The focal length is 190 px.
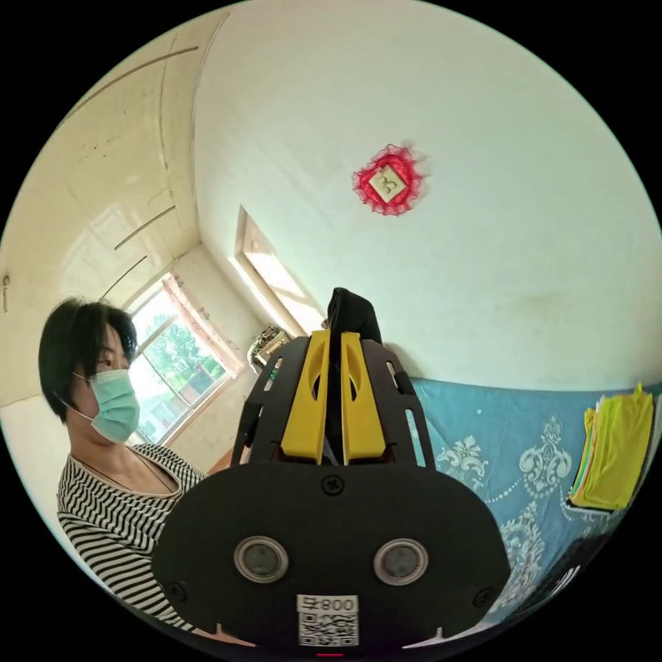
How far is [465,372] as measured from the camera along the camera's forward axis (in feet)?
3.589

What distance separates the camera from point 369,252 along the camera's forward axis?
3.446 ft

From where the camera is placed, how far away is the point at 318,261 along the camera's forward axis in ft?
4.673

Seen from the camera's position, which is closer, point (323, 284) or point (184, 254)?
point (323, 284)

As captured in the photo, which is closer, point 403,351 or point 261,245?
point 403,351

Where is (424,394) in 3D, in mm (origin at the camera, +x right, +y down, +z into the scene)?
(684, 430, 1323)

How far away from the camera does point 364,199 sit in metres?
0.823

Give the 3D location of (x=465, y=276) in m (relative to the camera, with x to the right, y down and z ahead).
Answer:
(0.608, -0.278, 0.741)

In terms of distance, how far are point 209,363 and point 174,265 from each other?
220.6 cm

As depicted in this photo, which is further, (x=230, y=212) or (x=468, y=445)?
(x=230, y=212)

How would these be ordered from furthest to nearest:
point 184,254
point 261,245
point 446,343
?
1. point 184,254
2. point 261,245
3. point 446,343

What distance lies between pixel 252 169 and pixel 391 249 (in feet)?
4.106

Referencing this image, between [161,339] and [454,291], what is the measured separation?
15.624 ft

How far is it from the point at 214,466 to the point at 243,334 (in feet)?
10.211

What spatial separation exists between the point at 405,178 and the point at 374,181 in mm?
152

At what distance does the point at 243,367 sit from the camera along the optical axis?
370.0 centimetres

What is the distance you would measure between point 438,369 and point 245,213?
92.85 inches

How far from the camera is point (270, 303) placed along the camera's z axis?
280.7 centimetres

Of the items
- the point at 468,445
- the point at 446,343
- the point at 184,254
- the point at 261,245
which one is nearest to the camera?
the point at 468,445

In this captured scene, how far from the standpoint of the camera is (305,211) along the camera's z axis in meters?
1.131

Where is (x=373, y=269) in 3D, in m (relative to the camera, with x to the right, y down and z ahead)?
(0.243, -0.409, 1.118)

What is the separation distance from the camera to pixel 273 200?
1.233 m

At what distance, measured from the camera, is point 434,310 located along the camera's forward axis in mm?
998
